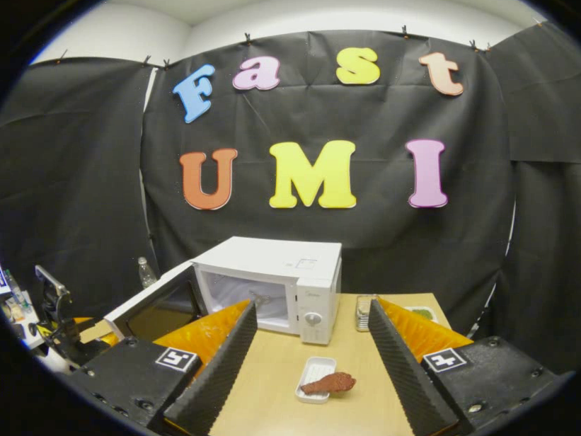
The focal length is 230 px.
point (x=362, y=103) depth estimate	790mm.
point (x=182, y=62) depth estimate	898mm.
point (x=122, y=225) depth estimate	835mm.
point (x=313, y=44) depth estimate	777mm.
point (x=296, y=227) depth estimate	944mm.
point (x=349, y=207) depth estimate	873mm.
